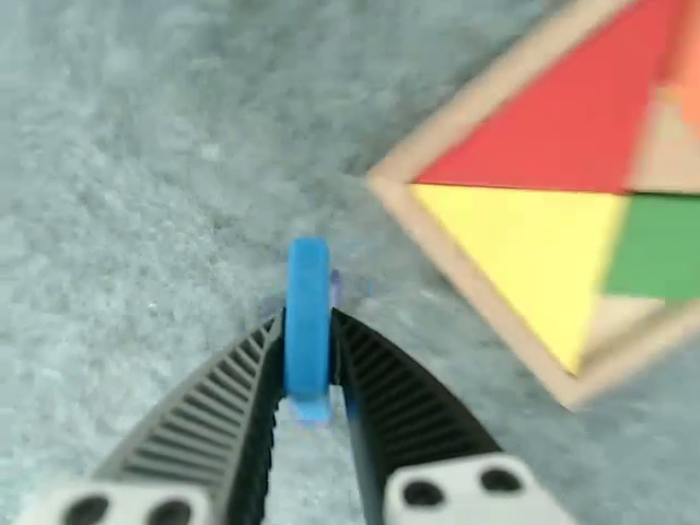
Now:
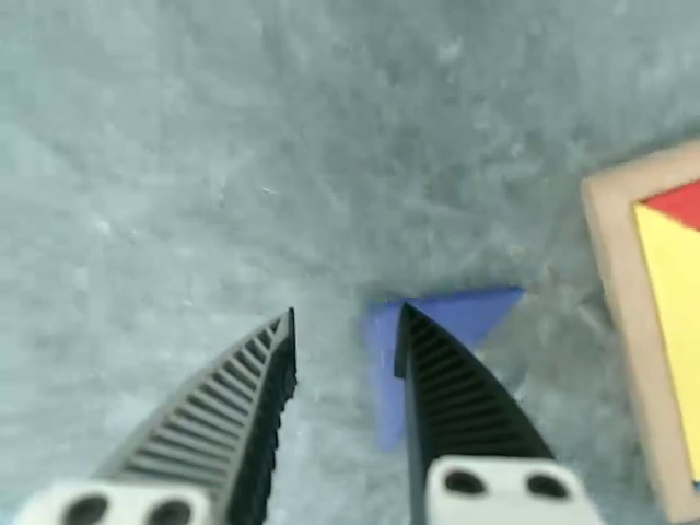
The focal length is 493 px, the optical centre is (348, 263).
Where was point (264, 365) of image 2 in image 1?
on the gripper
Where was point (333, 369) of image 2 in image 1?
hidden
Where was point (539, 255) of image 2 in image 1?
[375, 268]
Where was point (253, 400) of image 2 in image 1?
on the gripper
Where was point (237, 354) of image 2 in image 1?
on the gripper
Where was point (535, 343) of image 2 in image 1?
[407, 330]
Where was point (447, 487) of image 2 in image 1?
on the gripper
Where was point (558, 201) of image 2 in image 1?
[367, 226]
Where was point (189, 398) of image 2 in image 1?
on the gripper
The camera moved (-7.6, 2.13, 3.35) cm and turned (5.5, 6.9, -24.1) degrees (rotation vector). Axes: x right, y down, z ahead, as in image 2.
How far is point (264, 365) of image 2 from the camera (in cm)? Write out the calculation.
Match in image 1: it moves with the camera, so can't triangulate
Estimated depth ≈ 10.3 cm
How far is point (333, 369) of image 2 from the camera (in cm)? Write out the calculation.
Match in image 1: hidden, so can't triangulate
Estimated depth ≈ 16.3 cm
